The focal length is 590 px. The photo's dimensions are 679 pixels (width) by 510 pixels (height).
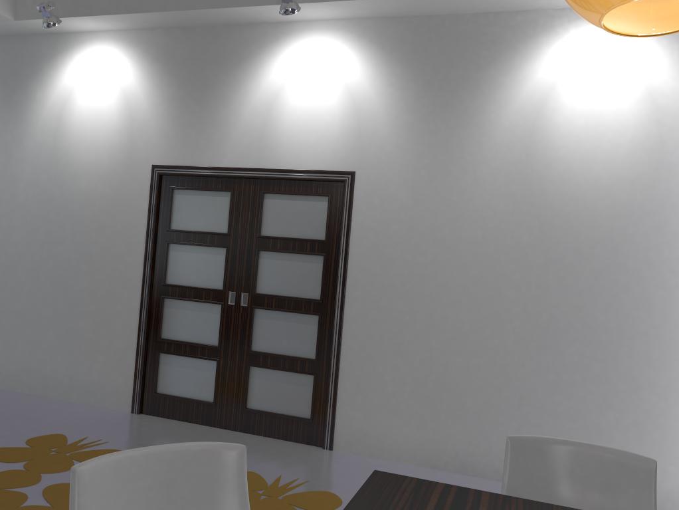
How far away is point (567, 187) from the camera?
12.8 feet

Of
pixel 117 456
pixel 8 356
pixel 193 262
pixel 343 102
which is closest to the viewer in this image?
pixel 117 456

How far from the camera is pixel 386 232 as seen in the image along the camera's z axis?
4.26m

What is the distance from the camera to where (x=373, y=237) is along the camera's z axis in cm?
430

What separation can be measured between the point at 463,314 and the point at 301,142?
1757 millimetres

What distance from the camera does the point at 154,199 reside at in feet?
16.0

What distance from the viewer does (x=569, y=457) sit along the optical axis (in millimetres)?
2152

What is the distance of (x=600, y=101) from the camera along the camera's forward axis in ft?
12.7

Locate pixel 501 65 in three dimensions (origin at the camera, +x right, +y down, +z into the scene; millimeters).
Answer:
(1119, -1304, 4057)

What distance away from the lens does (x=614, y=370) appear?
378 centimetres

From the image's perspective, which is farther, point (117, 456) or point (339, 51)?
point (339, 51)

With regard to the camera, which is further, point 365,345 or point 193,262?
point 193,262

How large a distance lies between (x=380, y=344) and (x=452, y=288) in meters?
0.66

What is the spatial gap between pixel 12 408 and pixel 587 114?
4843 mm

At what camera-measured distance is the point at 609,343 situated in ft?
12.4

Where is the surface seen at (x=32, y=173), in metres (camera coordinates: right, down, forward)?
(-2.75, -0.73, 5.27)

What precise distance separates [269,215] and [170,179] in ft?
3.08

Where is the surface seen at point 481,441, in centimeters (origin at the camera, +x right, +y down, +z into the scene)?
(97, 127, 401)

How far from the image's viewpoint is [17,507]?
3.01m

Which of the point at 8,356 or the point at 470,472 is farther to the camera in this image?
the point at 8,356

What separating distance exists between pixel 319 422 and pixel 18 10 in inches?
167

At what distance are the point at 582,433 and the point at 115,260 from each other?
3.82 m

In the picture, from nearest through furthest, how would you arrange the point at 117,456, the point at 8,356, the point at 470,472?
the point at 117,456
the point at 470,472
the point at 8,356
